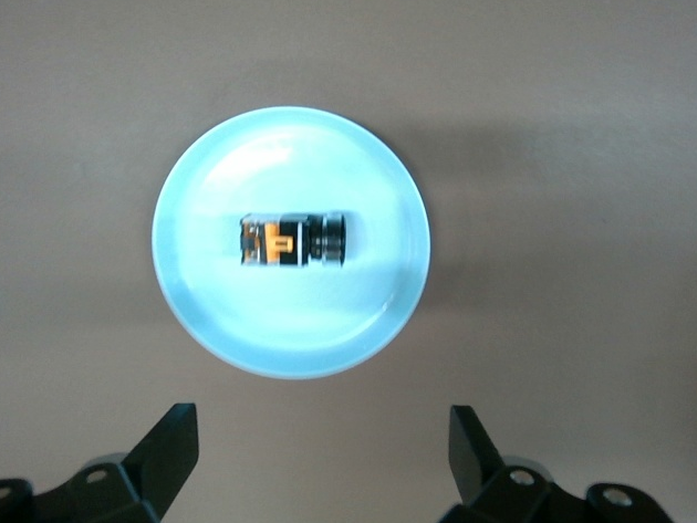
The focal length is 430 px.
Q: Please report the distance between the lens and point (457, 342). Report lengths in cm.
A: Looks like 32.7 centimeters.
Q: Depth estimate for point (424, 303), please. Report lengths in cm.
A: The camera is 31.9 centimeters from point (424, 303).
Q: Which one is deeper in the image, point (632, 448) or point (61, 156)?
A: Point (632, 448) is farther.
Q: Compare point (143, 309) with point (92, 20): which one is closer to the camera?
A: Point (92, 20) is closer to the camera.
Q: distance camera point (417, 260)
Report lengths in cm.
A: Somewhere near 29.7 centimeters.
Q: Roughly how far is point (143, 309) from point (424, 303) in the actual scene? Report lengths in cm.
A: Approximately 21.0 centimeters.
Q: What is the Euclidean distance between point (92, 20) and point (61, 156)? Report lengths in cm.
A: The distance is about 9.0 centimeters.
